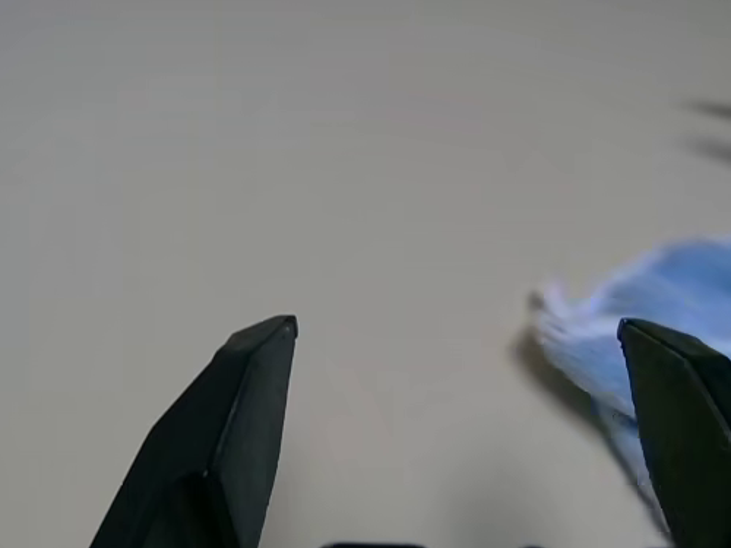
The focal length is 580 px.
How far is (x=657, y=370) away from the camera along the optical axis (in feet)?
0.316

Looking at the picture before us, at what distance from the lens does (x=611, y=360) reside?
0.517 feet

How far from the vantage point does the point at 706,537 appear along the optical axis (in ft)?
0.255

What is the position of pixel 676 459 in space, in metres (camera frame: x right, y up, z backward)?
(0.050, -0.030, -0.088)

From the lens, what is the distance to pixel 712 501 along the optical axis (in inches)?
3.03

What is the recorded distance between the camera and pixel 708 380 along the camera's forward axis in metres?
0.083

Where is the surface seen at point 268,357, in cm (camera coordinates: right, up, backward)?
(-1.6, -1.4, -9.6)

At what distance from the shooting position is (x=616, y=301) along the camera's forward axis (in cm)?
18.5

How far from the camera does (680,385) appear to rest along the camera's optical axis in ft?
0.289

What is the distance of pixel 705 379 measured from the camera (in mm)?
83

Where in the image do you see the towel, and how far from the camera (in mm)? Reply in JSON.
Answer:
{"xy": [696, 319], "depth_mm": 181}
